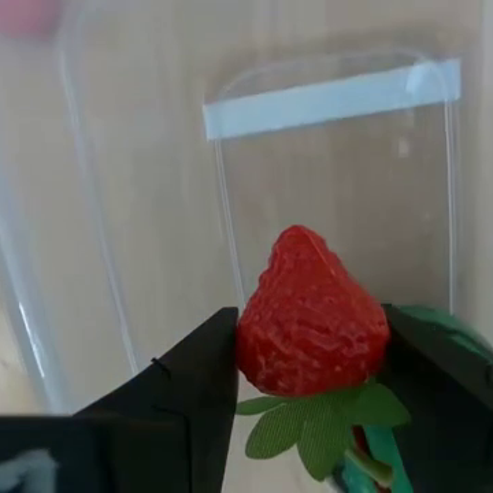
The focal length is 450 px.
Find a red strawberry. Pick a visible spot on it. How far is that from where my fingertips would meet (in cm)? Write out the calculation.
Where the fingertips would meet: at (304, 325), depth ≈ 10.9 cm
Red strawberry: at (312, 334), depth ≈ 8.6 cm
Ahead = object depth - fingertip depth = 8.6 - 10.9 = -2.3 cm
Right of the fingertips ≈ -0.1 cm
Down from the fingertips ≈ -0.2 cm
Distance = √(ahead² + right² + down²) = √((-2.3)² + (-0.1)² + (-0.2)²) = 2.3 cm
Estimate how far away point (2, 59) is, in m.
0.16
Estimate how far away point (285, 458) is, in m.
0.19
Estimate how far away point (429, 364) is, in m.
0.07
